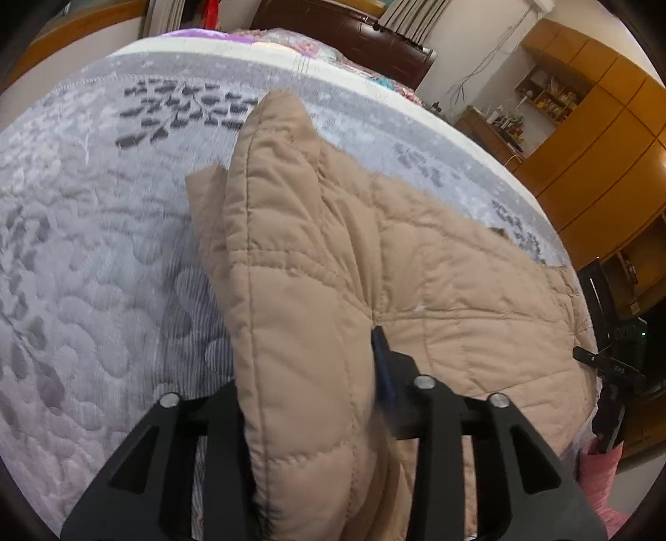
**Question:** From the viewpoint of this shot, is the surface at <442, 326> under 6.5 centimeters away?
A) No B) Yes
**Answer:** A)

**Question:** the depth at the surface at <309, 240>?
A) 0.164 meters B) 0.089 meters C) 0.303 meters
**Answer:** B)

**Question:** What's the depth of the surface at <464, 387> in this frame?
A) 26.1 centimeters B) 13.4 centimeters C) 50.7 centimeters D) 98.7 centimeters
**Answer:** B)

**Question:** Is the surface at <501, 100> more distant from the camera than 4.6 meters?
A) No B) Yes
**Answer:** A)

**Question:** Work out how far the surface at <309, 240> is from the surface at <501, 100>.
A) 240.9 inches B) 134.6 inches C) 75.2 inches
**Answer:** B)

